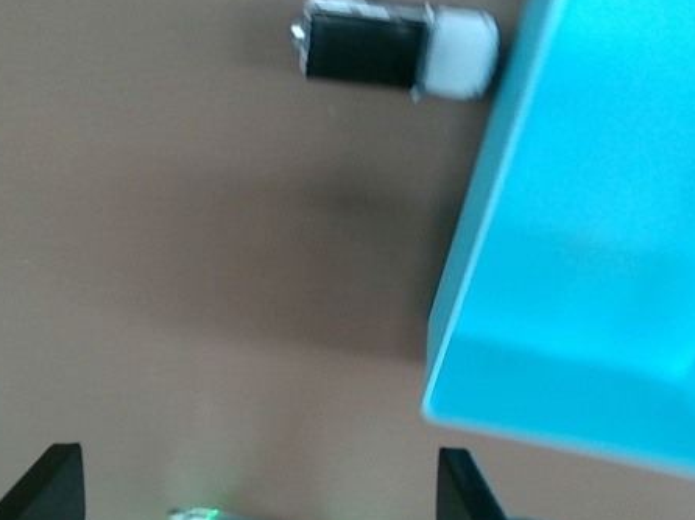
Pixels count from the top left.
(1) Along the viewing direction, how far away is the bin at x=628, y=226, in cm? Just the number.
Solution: 46.3
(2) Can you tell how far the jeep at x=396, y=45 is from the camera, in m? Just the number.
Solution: 0.371
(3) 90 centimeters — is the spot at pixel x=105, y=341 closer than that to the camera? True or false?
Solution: true
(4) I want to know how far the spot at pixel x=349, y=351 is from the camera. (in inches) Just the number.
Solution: 20.9
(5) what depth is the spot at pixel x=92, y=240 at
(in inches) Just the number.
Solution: 19.5
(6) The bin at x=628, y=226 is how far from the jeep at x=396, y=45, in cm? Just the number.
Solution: 22.9
